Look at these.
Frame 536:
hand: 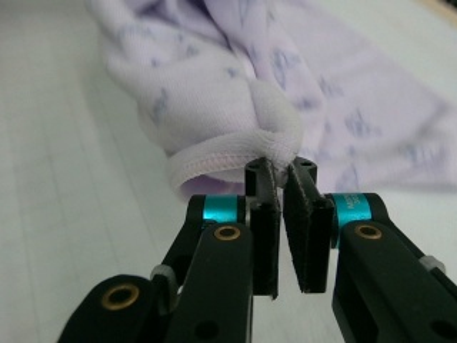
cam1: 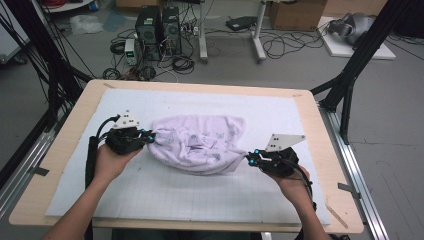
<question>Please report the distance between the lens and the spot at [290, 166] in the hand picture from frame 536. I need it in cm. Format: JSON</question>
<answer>{"result_cm": 10.8}</answer>
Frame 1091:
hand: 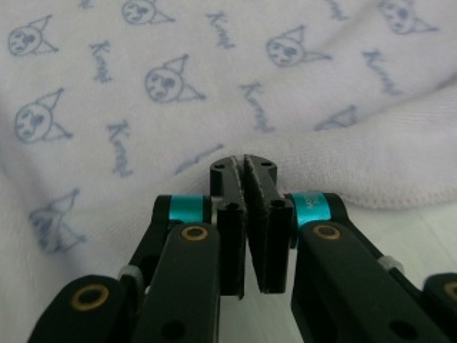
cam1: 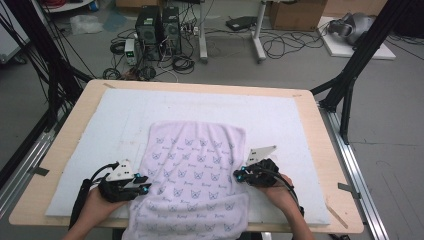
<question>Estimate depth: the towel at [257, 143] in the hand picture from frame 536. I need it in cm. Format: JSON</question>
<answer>{"result_cm": 13.1}</answer>
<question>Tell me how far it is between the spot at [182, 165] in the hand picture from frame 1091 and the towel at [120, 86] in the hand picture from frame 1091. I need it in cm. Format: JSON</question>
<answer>{"result_cm": 5.0}</answer>
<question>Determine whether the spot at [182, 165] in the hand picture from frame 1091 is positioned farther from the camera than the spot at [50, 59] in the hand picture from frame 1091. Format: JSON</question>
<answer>{"result": false}</answer>
